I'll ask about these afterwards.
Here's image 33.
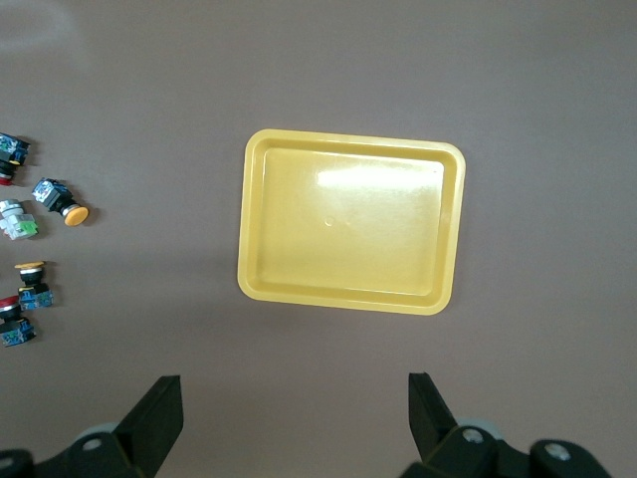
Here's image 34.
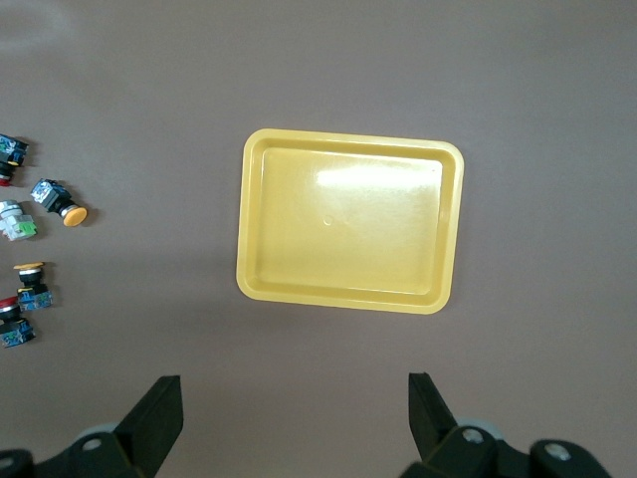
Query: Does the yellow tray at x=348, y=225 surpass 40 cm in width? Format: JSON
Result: {"estimate": false}
